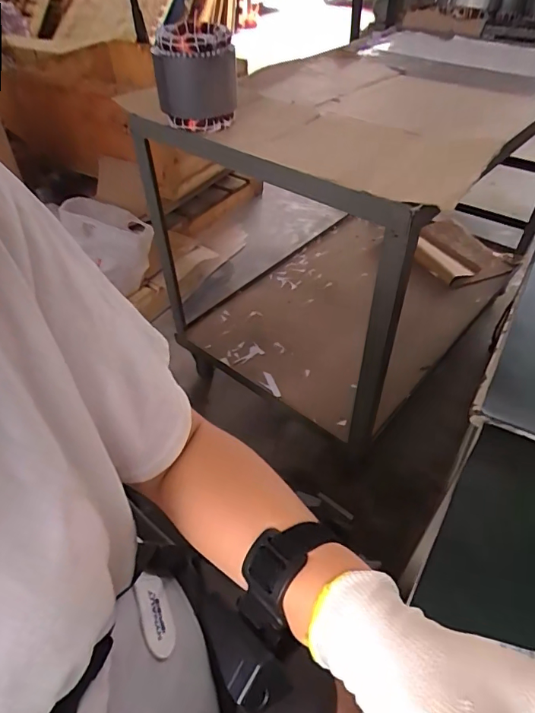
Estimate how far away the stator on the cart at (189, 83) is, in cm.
88.3
